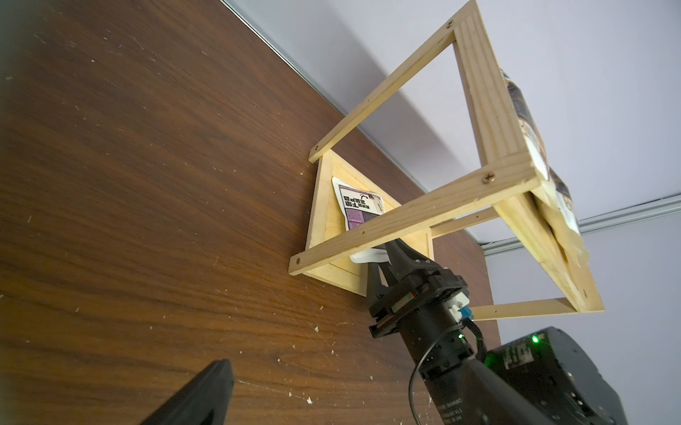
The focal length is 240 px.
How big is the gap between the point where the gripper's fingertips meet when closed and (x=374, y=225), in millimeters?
110

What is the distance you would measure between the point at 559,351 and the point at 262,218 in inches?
10.55

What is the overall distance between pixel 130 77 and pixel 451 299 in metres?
0.368

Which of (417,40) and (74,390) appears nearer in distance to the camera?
(74,390)

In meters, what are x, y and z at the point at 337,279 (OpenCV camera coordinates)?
(-0.004, 0.058, 0.289)

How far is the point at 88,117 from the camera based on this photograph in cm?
19.2

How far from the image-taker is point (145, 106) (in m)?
0.224

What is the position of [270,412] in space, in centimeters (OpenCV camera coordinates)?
(-6.5, 15.7, 21.8)

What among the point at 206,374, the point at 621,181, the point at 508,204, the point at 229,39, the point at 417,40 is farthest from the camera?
the point at 621,181

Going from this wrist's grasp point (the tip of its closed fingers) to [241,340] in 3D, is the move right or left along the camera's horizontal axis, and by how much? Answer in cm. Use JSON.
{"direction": "left", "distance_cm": 9.1}

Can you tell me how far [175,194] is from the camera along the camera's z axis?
0.218 m

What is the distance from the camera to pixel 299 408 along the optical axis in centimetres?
23.7

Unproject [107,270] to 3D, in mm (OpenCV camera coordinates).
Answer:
(-170, 28, 173)

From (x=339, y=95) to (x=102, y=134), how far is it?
0.368 m

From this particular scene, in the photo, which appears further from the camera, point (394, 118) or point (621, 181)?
point (621, 181)

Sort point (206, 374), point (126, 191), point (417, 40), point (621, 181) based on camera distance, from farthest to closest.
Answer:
point (621, 181) → point (417, 40) → point (126, 191) → point (206, 374)

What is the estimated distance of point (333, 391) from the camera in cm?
26.7

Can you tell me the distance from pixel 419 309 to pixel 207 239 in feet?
0.686

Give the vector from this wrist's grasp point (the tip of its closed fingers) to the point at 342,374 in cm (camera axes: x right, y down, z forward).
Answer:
(0.2, 11.0, 18.6)

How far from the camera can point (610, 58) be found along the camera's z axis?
1.157ft

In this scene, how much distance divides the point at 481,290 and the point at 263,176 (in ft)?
2.122

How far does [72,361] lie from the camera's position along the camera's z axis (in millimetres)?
149

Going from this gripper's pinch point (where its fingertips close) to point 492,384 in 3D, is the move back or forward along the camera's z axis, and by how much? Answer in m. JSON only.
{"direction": "back", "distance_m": 0.027}

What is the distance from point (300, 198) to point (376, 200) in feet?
0.436

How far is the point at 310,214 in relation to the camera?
1.046 feet

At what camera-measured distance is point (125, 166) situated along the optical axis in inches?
7.83

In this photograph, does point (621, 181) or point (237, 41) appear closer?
point (237, 41)
